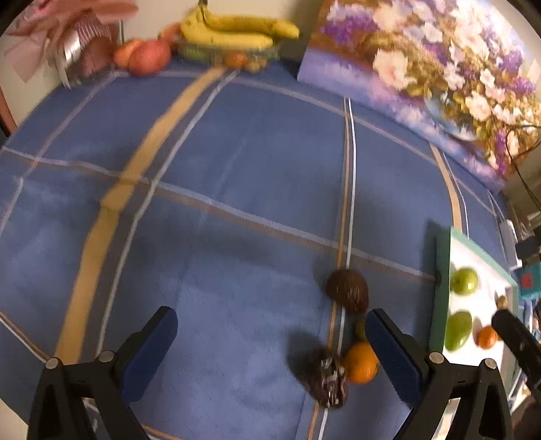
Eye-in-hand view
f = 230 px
What's the depth to point (190, 334)? Answer in cm. Round it. Number only.

15

What's the depth to the dark scaly fruit at (328, 382)? Answer in cm. Round it. Number only.

12

What's the depth to the orange at (361, 362)? Answer in cm. Round it. Number only.

13

What's the depth to the brown fruit at (348, 290)? Answer in cm. Round it. Number only.

16

